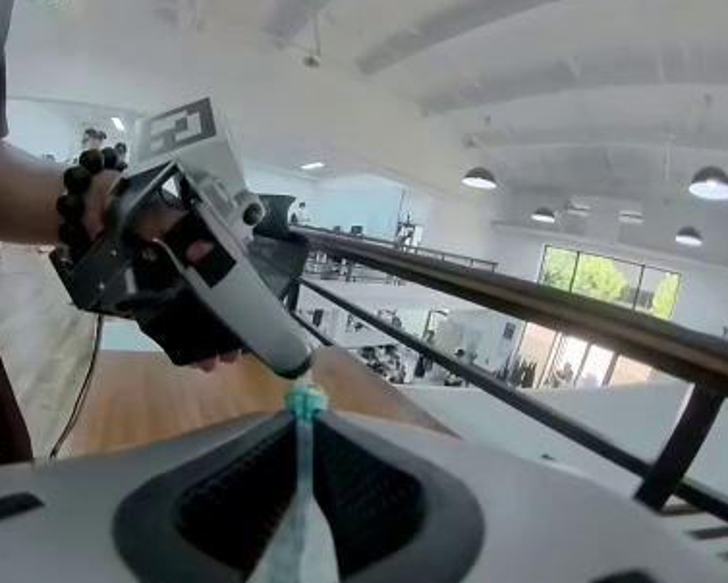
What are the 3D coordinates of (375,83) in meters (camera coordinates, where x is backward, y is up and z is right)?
(-4.324, 3.535, 0.331)

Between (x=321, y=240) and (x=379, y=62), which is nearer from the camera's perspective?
(x=321, y=240)

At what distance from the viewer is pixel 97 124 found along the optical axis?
290.2cm

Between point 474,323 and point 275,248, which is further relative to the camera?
point 474,323

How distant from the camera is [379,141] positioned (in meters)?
4.901

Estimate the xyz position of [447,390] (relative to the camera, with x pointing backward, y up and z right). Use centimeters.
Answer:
(-241.9, -83.1, 70.7)

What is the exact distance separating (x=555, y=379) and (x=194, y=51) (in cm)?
993.6

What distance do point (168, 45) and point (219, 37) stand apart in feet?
2.364

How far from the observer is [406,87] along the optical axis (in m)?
4.372

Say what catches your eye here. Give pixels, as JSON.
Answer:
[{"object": "zipper pouch", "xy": [290, 578]}]

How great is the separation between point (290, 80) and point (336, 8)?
4.548 feet

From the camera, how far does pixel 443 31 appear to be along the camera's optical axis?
2.829 meters

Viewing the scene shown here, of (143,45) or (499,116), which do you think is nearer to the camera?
(143,45)

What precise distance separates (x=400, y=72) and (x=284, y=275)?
4546 millimetres

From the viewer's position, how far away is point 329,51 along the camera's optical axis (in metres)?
3.547

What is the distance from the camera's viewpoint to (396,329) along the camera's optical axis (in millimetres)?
885

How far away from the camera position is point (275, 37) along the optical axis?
298.5 centimetres

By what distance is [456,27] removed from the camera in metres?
2.688
